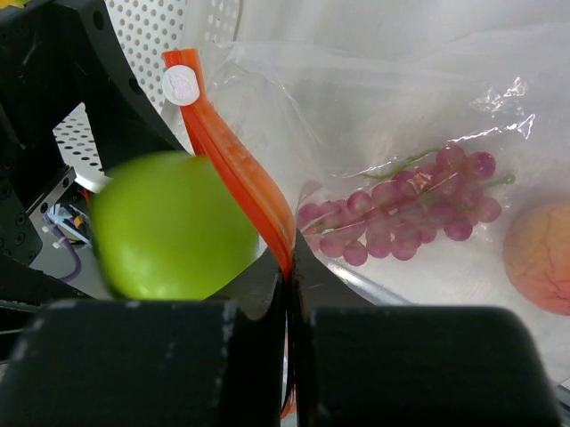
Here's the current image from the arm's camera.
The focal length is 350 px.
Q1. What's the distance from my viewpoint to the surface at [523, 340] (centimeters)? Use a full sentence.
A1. Seen from the camera, the surface at [523, 340] lies at a depth of 3.7 cm.

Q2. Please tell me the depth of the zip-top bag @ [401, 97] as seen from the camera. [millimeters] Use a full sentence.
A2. From the viewpoint of this photo, the zip-top bag @ [401, 97] is 269 mm away.

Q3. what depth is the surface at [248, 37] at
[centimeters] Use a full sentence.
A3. The distance from the camera to the surface at [248, 37] is 31.4 cm.

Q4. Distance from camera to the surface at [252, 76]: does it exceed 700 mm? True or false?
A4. false

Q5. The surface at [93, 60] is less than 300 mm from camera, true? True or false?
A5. true

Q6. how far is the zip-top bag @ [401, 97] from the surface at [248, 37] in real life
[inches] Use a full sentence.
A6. In the real scene, the surface at [248, 37] and the zip-top bag @ [401, 97] are separated by 5.7 in, point to point.

